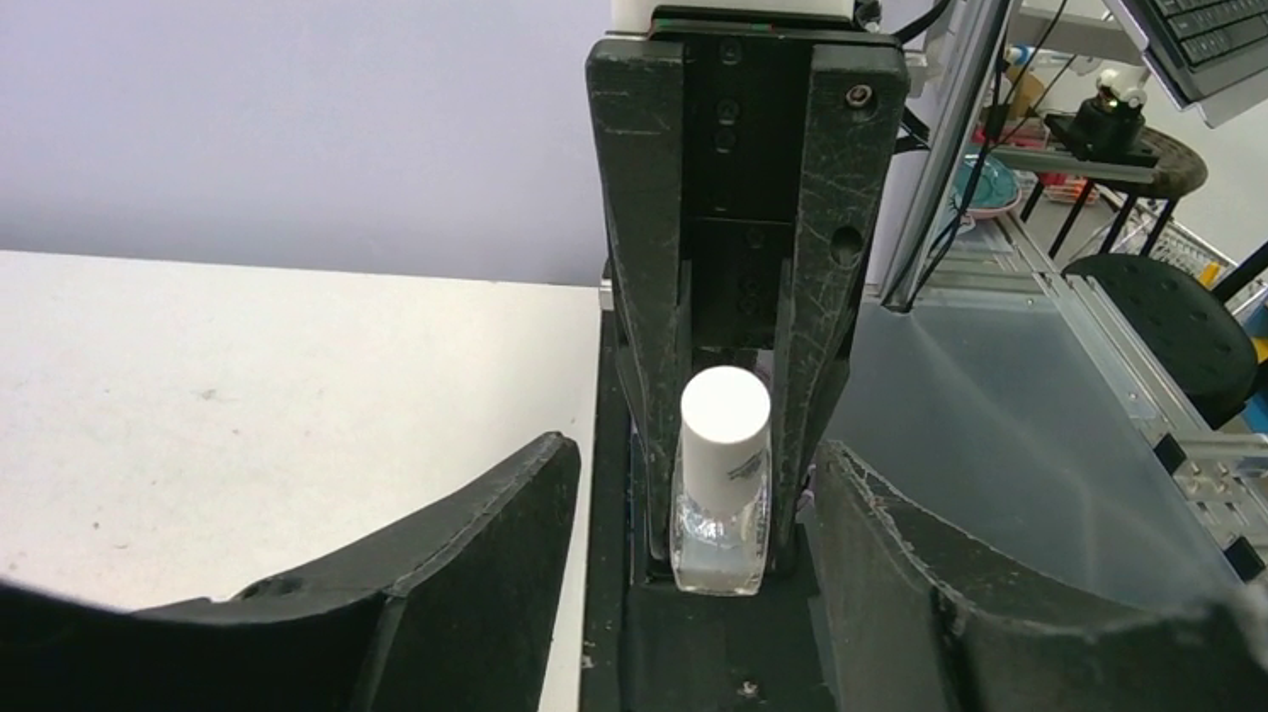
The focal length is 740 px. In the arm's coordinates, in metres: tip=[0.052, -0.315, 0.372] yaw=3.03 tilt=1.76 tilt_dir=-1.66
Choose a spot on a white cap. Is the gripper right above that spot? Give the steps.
White cap: pixel (723, 398)
Going straight down, the gripper lands at: (684, 488)
Error right in the image ≈ 0.003 m
Error up in the image ≈ -0.010 m (as if seen from straight overhead; perspective puts the point's pixel above the landing spot)
Image right, in the arm's axes = (cos(yaw), sin(yaw)) = (cos(3.03), sin(3.03)) = (-0.994, 0.111)
Image up, in the arm's axes = (-sin(yaw), cos(yaw)) = (-0.111, -0.994)
Move = error right × image right + error up × image up = 0.003 × (-0.994, 0.111) + (-0.010) × (-0.111, -0.994) = (-0.002, 0.010) m
New position = tip + move = (0.052, -0.315) + (-0.002, 0.010) = (0.050, -0.305) m
Length of the move = √((-0.002)² + 0.010²) = 0.010 m
Lined up (within 0.02 m)? 0.010 < 0.02, so yes
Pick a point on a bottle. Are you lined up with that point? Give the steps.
Bottle: pixel (723, 454)
Going straight down, the gripper lands at: (684, 488)
Error right in the image ≈ 0.004 m
Error up in the image ≈ -0.016 m (as if seen from straight overhead; perspective puts the point's pixel above the landing spot)
Image right, in the arm's axes = (cos(yaw), sin(yaw)) = (cos(3.03), sin(3.03)) = (-0.994, 0.111)
Image up, in the arm's axes = (-sin(yaw), cos(yaw)) = (-0.111, -0.994)
Move = error right × image right + error up × image up = 0.004 × (-0.994, 0.111) + (-0.016) × (-0.111, -0.994) = (-0.002, 0.016) m
New position = tip + move = (0.052, -0.315) + (-0.002, 0.016) = (0.050, -0.299) m
Length of the move = √((-0.002)² + 0.016²) = 0.016 m
Lined up (within 0.02 m)? 0.016 < 0.02, so yes
